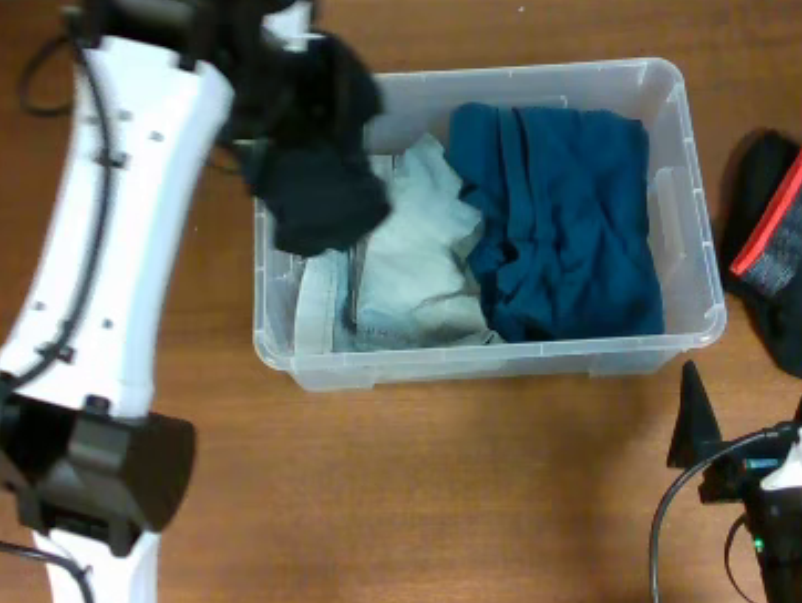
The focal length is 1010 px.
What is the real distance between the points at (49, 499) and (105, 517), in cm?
3.1
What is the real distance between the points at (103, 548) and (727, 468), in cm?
41.4
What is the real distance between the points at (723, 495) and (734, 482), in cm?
3.1
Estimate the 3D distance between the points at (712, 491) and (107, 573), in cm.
41.8
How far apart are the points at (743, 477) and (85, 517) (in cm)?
43.4
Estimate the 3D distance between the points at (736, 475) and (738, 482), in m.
0.017
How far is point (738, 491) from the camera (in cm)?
72.9
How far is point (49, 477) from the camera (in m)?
0.527
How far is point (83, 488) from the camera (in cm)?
52.6
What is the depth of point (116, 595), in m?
0.578
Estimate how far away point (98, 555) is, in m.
0.558
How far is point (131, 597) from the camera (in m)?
0.597
